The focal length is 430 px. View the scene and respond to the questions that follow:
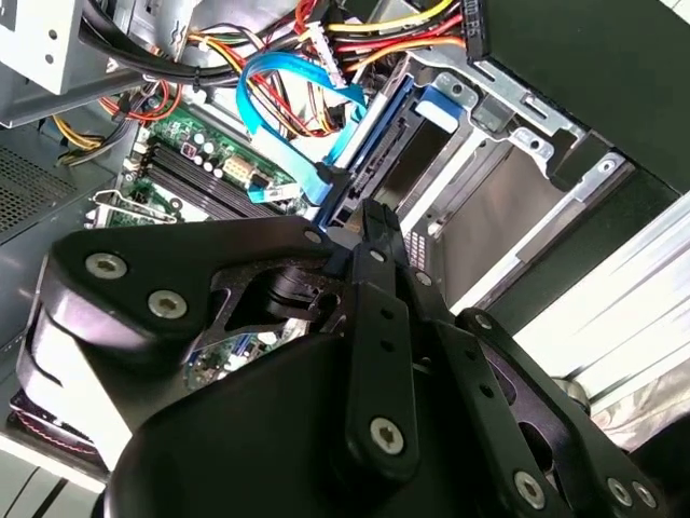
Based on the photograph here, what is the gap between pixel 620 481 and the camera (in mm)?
84

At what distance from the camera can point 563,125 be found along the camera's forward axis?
5.63 inches

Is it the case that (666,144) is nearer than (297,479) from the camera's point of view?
No

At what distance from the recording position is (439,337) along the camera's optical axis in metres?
0.098

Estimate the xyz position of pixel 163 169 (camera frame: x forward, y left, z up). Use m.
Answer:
(0.348, 0.148, 0.071)

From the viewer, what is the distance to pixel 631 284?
0.354m

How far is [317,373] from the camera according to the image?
0.261 feet

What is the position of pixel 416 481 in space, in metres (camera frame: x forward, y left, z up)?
(0.068, -0.012, -0.036)

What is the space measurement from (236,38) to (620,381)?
1.475ft

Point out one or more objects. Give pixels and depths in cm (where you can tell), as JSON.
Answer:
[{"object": "looped light-blue data cable", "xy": [246, 99]}, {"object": "disk", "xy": [378, 135], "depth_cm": 17.5}]

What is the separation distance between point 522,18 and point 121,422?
0.470ft

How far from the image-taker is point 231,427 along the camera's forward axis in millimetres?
62

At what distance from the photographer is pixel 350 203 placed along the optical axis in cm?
18.9

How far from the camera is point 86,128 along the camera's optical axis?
1.170 feet

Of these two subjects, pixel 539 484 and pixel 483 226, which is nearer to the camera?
pixel 539 484

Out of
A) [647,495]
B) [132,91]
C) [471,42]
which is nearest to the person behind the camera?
[647,495]

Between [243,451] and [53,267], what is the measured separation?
4.2cm

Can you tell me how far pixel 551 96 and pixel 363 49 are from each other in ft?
0.203
